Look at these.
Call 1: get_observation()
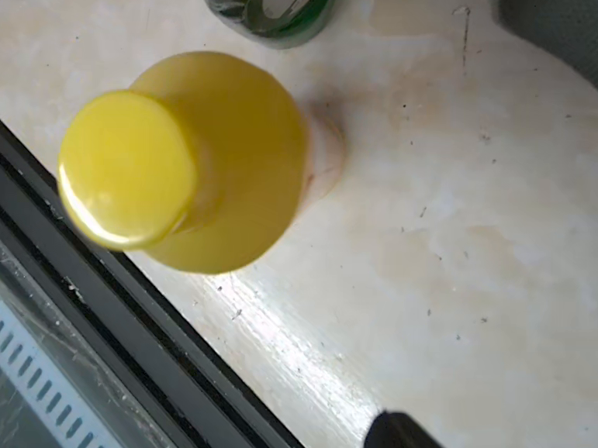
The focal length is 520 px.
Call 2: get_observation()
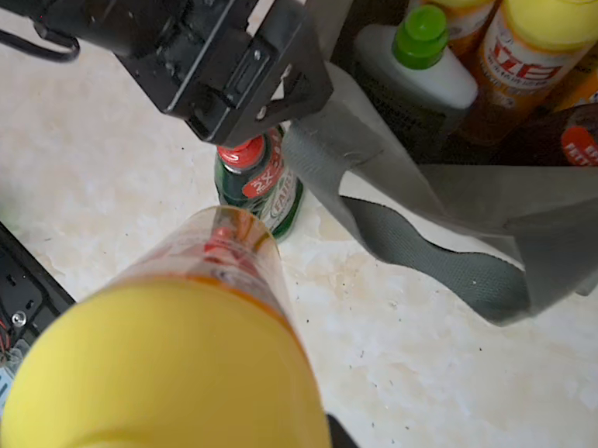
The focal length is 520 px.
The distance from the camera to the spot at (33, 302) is 51.4 centimeters.
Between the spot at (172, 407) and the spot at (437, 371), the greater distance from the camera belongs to the spot at (437, 371).
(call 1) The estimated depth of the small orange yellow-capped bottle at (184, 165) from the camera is 8.9 centimeters.
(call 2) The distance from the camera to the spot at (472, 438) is 48.8 centimeters.
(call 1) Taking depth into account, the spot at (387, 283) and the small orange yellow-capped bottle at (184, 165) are 25.0 centimeters apart.
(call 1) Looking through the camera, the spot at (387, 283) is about 32.8 centimeters away.
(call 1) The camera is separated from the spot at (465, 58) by 30.7 centimeters.
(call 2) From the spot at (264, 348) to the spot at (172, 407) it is 1.7 centimeters.
